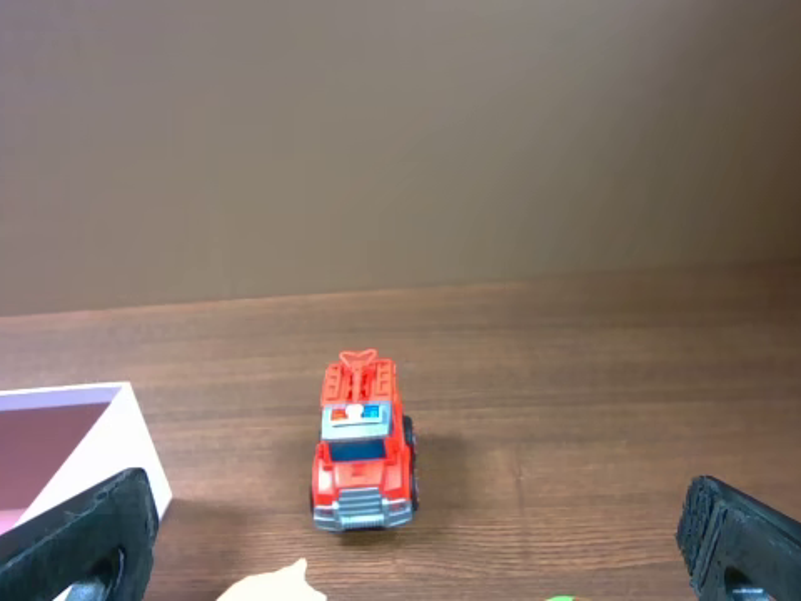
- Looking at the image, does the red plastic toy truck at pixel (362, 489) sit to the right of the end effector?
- No
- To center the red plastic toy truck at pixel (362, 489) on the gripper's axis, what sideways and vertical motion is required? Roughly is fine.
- Left: 0.04 metres and down: 0.15 metres
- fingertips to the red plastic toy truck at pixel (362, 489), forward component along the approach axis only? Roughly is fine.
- 0.16 metres
